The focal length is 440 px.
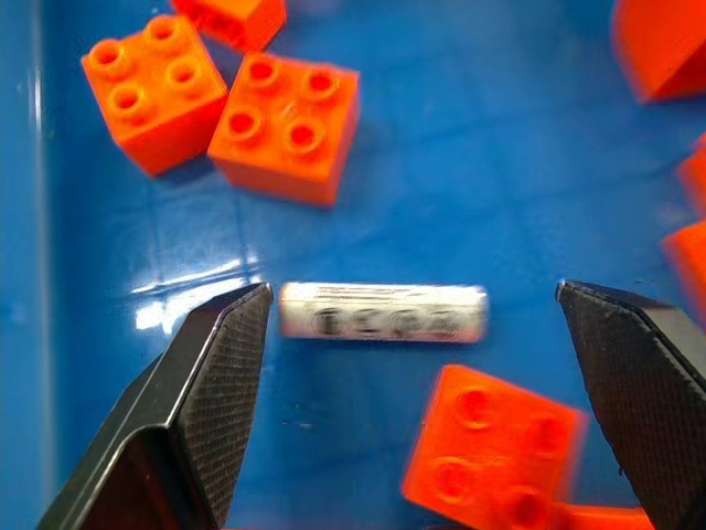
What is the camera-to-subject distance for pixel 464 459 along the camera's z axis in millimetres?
90

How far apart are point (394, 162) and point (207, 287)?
64 mm

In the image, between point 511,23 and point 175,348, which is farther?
point 511,23

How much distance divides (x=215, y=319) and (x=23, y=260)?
0.07 metres

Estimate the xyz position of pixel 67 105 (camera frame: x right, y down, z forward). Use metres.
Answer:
(-0.085, -0.048, 0.130)

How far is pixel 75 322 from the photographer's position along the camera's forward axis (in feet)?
0.37

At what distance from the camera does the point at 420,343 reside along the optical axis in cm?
11.2

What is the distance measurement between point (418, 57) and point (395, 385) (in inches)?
3.95

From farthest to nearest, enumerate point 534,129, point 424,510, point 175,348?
point 534,129
point 424,510
point 175,348

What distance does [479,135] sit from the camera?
0.428 feet

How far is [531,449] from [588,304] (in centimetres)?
3.2

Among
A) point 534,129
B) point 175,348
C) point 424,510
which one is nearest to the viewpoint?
point 175,348

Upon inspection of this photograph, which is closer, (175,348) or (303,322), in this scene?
(175,348)

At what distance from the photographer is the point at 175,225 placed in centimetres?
12.3

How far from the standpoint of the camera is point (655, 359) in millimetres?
67

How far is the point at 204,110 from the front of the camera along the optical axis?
115 millimetres

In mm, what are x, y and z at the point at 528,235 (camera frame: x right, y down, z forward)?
(50, -8, 120)

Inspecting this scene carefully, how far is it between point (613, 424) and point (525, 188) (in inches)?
2.72

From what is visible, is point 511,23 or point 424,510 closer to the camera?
point 424,510

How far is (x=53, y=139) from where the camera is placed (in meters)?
0.13

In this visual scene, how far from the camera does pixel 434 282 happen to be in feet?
0.38

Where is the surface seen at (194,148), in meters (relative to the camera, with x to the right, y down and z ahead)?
(-0.044, -0.033, 0.125)

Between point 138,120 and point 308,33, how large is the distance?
63 mm
